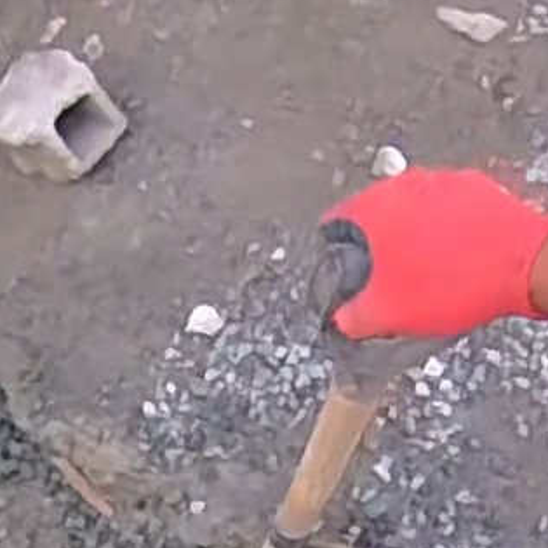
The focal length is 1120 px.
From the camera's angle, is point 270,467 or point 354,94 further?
point 354,94

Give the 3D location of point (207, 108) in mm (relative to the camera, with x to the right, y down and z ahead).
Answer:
(-106, -265, 1841)

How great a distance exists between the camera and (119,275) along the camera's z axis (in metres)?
1.704

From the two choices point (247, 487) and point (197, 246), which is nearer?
point (247, 487)

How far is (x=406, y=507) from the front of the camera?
1.549 metres

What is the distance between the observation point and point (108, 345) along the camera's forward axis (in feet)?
5.363

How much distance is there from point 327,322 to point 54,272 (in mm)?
1115

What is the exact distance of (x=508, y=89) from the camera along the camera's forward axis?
1.874 metres

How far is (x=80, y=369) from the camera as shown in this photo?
1.633m

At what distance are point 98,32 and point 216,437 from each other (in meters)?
0.789

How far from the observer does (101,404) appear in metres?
1.614

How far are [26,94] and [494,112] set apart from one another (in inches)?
29.57

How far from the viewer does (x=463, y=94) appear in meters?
1.884

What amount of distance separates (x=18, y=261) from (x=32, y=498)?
380mm

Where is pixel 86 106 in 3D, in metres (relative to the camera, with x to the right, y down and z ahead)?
(-0.279, -0.247, 1.700)

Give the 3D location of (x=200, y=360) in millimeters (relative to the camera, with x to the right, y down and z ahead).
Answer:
(-107, 128, 1647)

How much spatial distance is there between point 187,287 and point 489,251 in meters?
1.170

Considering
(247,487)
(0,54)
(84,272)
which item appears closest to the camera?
(247,487)

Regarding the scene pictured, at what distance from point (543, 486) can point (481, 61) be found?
740mm

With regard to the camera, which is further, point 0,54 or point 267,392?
point 0,54

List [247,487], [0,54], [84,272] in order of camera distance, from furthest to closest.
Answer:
[0,54] → [84,272] → [247,487]

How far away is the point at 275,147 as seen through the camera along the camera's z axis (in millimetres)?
1818

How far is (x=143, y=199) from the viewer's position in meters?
1.775
